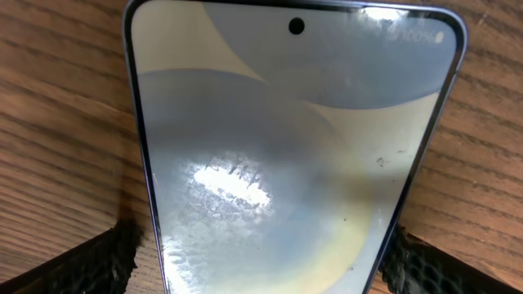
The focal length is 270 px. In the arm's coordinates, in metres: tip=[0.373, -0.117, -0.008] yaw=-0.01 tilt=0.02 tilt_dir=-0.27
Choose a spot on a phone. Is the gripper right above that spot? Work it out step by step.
Phone: at (285, 147)
Spot straight below the gripper: (259, 241)
Error right in the picture: about 0.007 m
Error up in the picture: about 0.041 m
Picture right, in the arm's axes = (cos(yaw), sin(yaw)) = (cos(-0.01), sin(-0.01)) = (1.000, -0.010)
Picture up, in the arm's axes = (-sin(yaw), cos(yaw)) = (0.010, 1.000)
Move = error right * picture right + error up * picture up = 0.007 * (1.000, -0.010) + 0.041 * (0.010, 1.000) = (0.007, 0.041) m
New position = tip + move = (0.373, -0.117) + (0.007, 0.041) = (0.380, -0.076) m
Length of the move = sqrt(0.007^2 + 0.041^2) = 0.042 m
Lined up (within 0.02 m)? 0.042 >= 0.02, so no
